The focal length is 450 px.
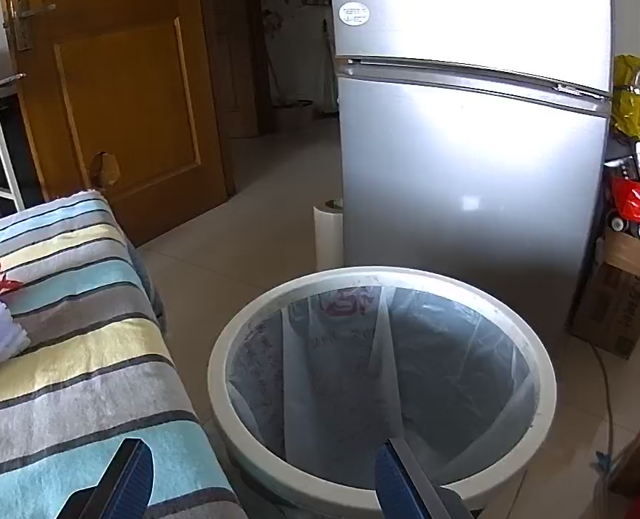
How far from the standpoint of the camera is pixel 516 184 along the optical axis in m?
0.668

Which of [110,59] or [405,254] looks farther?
[110,59]

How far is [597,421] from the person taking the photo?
78.4 centimetres

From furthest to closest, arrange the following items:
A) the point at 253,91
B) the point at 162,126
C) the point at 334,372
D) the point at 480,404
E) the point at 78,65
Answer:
1. the point at 253,91
2. the point at 162,126
3. the point at 78,65
4. the point at 334,372
5. the point at 480,404

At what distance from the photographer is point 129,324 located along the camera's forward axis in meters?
0.267

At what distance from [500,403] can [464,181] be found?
18.59 inches

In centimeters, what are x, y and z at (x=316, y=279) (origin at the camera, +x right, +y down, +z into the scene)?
(-0.3, 1.7, 38.9)

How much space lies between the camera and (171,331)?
3.612 feet

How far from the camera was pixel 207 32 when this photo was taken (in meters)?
1.575

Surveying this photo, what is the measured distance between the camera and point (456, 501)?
82 mm

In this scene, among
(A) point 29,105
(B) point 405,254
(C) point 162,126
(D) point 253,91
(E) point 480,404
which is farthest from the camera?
(D) point 253,91

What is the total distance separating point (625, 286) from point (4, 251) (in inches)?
46.34

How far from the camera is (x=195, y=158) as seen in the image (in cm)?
169.9

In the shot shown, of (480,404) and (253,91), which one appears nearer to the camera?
(480,404)

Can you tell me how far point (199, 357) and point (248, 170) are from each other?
150.0 cm

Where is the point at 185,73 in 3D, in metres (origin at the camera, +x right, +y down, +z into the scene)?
(-0.478, -0.724, 1.544)

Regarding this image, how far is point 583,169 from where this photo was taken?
0.594 metres

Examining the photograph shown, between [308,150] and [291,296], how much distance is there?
2.364 meters

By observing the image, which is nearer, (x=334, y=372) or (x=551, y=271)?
(x=334, y=372)

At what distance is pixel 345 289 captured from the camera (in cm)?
39.9

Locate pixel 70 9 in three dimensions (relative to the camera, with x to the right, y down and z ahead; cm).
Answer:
(-72.3, -83.0, 108.8)

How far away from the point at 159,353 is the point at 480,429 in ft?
0.924

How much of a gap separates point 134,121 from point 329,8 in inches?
110.24
